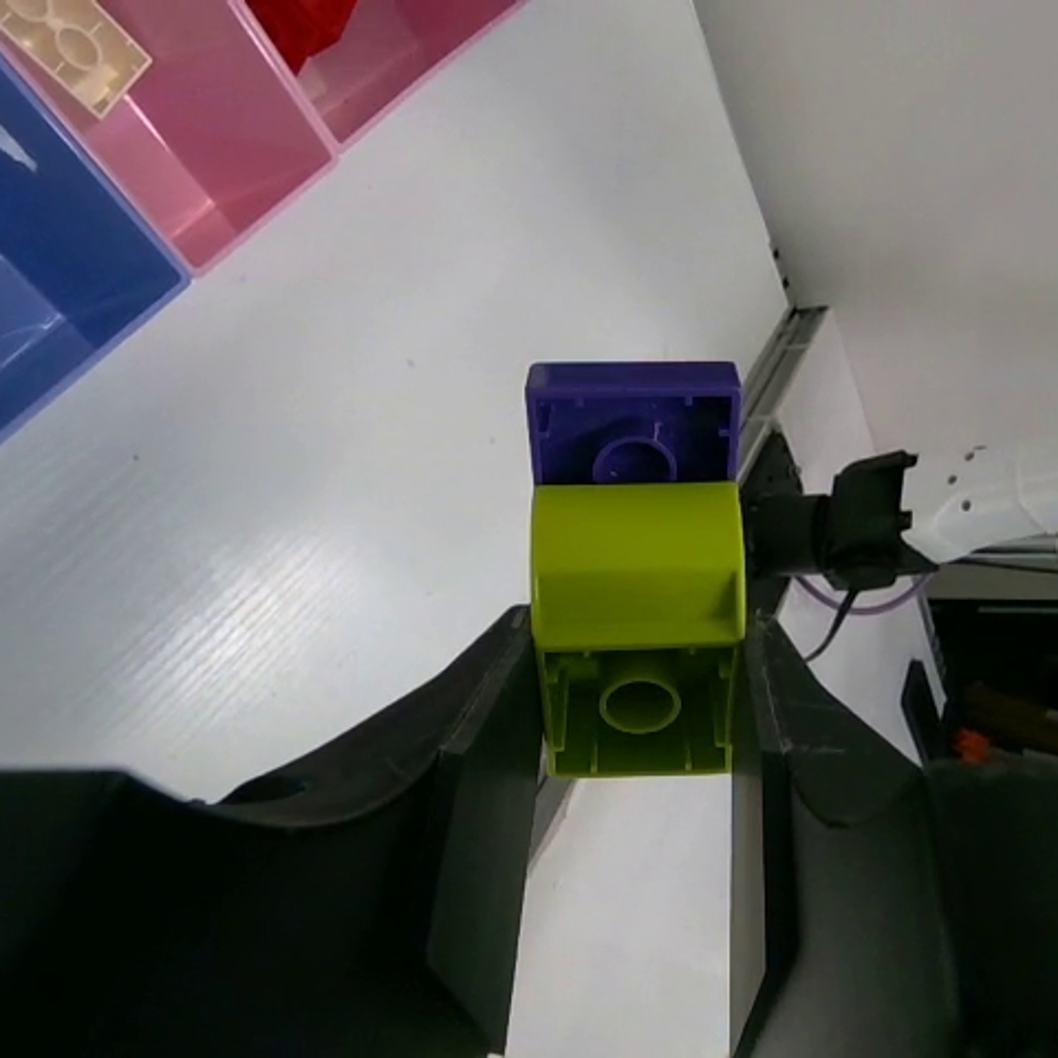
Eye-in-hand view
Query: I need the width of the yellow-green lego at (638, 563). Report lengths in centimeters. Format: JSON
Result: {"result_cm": 3.1}
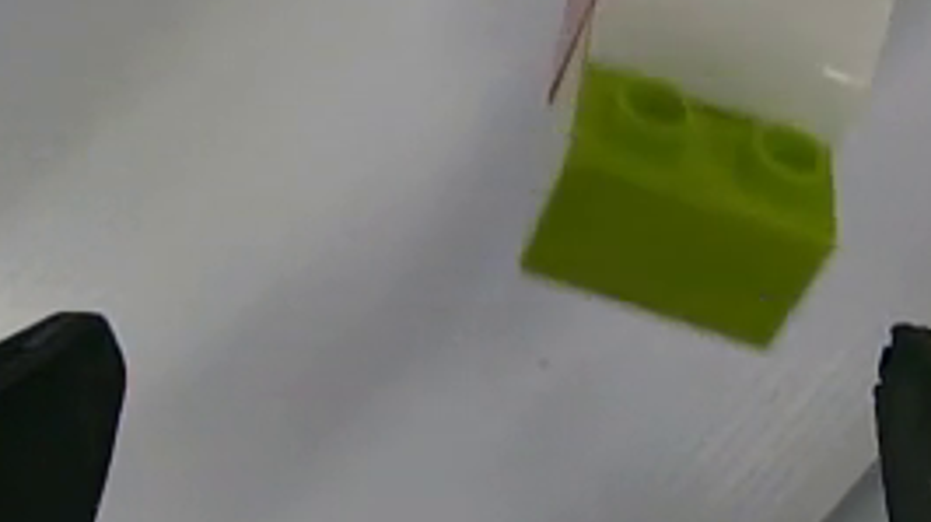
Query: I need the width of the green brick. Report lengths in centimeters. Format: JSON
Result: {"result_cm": 3.0}
